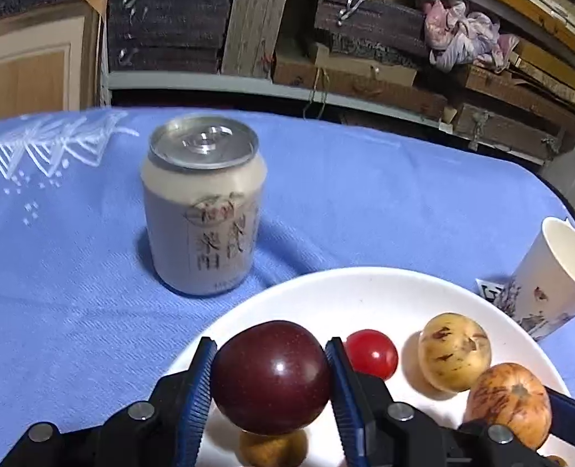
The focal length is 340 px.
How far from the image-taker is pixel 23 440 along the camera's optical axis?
0.051 metres

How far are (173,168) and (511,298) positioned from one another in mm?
236

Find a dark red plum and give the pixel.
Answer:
(271, 377)

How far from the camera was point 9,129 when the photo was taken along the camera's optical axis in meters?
0.282

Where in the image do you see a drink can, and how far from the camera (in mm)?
(200,206), 150 mm

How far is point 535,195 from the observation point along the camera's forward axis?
15.08 inches

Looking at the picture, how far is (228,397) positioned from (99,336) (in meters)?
0.111

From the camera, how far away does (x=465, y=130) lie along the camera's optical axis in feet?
3.558

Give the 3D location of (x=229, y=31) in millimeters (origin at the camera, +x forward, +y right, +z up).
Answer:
(943, -173, 650)

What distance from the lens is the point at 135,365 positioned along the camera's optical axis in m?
0.156

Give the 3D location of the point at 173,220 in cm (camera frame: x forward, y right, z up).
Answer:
(15.7, -5.4, 0.7)

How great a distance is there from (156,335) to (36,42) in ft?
3.629

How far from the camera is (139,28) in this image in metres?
0.874

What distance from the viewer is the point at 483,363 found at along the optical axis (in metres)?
0.150

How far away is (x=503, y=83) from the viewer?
0.912 metres

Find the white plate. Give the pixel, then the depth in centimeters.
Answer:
(330, 295), 17.5 centimeters

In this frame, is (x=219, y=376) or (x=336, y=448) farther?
(x=336, y=448)

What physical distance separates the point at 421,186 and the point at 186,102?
1000 mm

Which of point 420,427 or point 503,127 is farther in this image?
point 503,127

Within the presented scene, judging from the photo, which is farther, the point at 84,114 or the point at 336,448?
the point at 84,114
